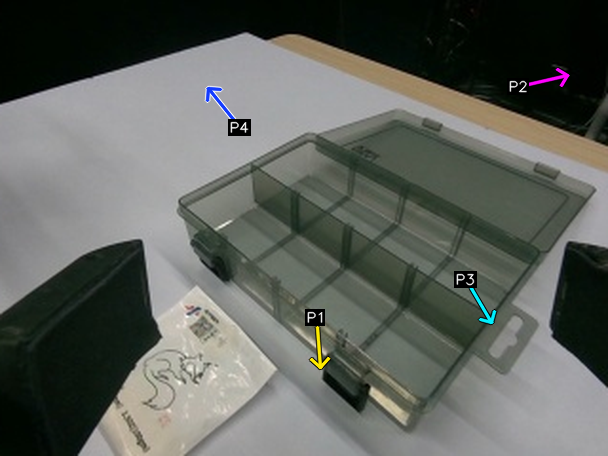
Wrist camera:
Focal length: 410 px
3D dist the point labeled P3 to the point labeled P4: 41 cm
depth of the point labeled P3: 21 cm
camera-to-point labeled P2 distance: 170 cm
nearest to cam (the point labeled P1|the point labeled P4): the point labeled P1
